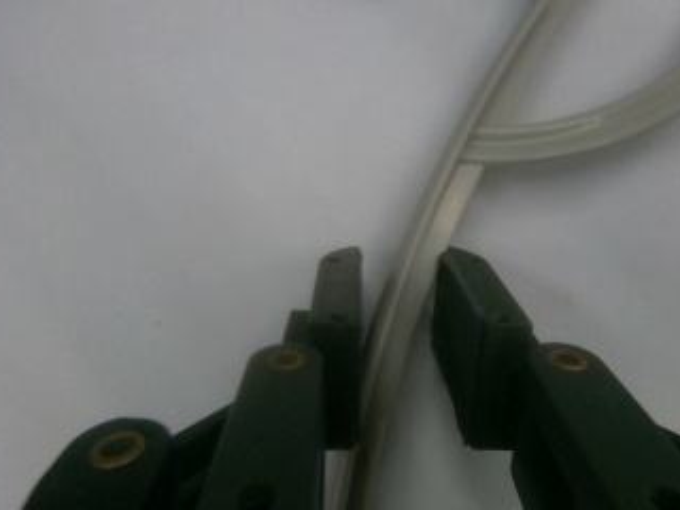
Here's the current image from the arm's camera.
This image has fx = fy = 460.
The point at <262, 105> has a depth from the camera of 4.9 inches.
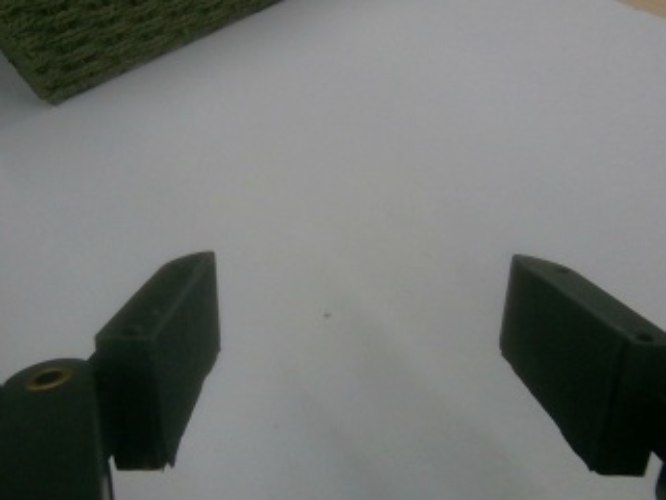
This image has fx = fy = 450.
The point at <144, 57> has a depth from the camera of 13.3 inches.
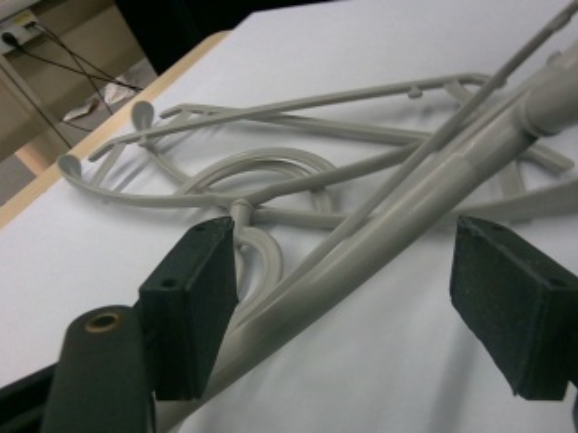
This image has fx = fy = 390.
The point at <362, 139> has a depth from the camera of 11.5 inches.
